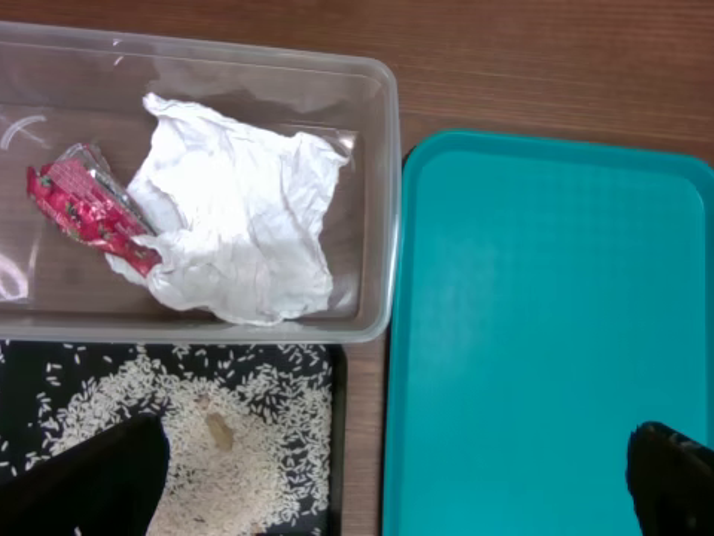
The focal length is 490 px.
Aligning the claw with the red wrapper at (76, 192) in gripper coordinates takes 9.2in to the left and 1.2in down.
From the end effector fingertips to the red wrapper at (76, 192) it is 13.8in.
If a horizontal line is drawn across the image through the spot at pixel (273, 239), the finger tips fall below it.
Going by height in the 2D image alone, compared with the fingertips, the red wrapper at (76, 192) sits higher.
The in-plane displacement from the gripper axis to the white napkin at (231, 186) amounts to 5.2in to the left and 1.4in down.
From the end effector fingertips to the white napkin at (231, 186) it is 12.7in.
